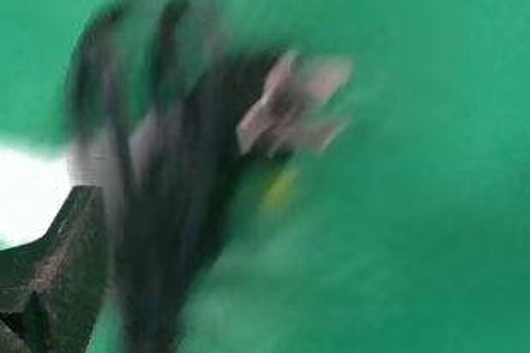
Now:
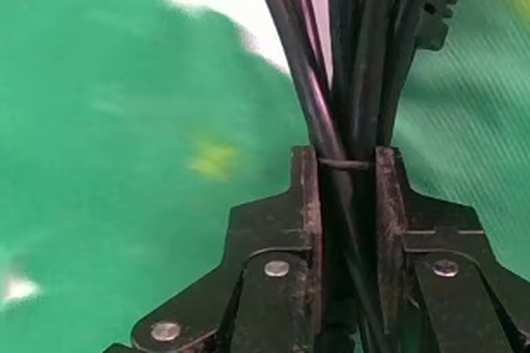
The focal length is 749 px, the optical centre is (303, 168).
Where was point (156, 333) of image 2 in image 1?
on the gripper
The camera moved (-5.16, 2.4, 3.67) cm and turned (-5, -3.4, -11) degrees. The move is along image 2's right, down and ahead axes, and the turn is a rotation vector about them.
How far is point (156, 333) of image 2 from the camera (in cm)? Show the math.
Same point in image 1: it moves with the camera, so can't triangulate
Depth by eye ≈ 10.8 cm
